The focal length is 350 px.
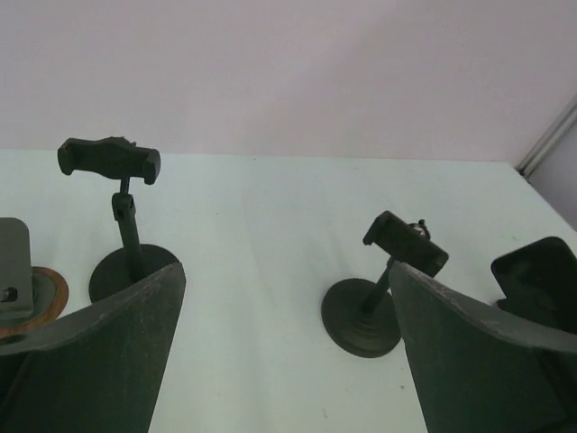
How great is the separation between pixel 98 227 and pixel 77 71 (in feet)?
0.756

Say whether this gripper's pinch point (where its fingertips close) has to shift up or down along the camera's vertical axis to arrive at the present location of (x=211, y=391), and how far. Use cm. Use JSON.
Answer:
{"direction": "down", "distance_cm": 17.0}

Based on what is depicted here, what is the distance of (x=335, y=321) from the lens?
457mm

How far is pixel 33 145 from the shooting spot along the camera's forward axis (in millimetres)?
574

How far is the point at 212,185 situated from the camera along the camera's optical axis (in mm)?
605

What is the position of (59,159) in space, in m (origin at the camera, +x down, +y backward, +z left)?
(-0.050, -0.290, 0.193)

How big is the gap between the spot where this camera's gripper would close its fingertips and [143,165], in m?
0.206

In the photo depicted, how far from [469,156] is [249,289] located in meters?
0.634

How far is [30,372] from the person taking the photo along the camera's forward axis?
0.204ft

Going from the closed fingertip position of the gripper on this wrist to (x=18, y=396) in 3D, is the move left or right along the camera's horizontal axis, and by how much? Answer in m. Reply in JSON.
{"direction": "left", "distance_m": 0.045}

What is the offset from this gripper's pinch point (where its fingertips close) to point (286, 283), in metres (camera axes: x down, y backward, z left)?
(0.073, -0.347, 0.006)

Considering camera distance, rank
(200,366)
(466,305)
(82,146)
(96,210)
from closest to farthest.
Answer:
(466,305) → (82,146) → (200,366) → (96,210)

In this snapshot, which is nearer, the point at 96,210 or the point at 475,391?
the point at 475,391

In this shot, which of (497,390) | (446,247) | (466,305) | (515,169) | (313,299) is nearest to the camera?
(497,390)

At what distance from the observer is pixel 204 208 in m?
0.565

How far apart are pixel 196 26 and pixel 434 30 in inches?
15.09

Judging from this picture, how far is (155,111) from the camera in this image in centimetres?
57.7

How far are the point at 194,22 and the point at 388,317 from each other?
19.28 inches

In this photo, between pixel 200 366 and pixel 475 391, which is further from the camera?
pixel 200 366

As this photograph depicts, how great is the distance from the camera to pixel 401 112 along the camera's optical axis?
2.253 feet

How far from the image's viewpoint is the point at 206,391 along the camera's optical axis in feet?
1.247

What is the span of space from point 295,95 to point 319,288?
33.3 cm

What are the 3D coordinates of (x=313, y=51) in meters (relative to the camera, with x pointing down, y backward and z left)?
(-0.268, -0.562, -0.035)

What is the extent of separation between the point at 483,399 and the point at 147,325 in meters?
0.094

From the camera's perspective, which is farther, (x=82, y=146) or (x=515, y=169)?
(x=515, y=169)

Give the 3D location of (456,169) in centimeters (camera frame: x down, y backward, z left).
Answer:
(-11.4, -79.7, -37.5)

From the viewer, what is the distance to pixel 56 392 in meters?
0.069
